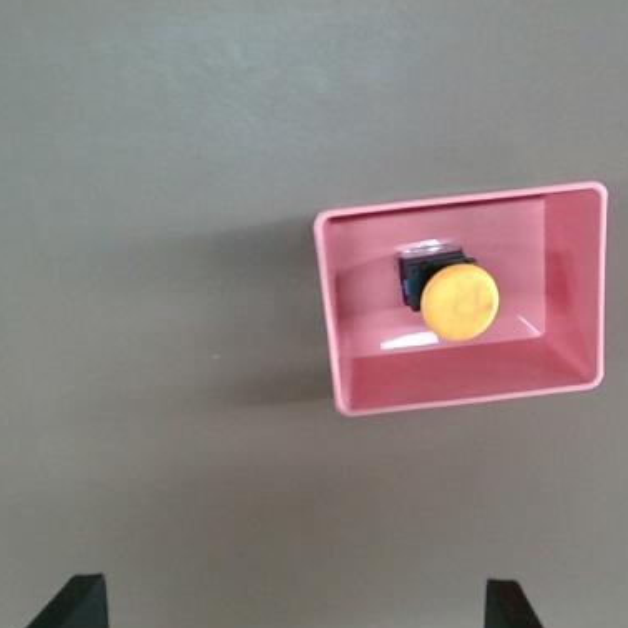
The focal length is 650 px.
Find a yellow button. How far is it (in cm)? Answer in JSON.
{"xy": [461, 296], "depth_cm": 31.4}
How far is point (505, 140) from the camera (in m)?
0.369
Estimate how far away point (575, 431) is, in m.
0.432
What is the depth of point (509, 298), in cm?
39.8
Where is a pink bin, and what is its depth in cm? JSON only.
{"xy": [537, 238], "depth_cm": 38.6}
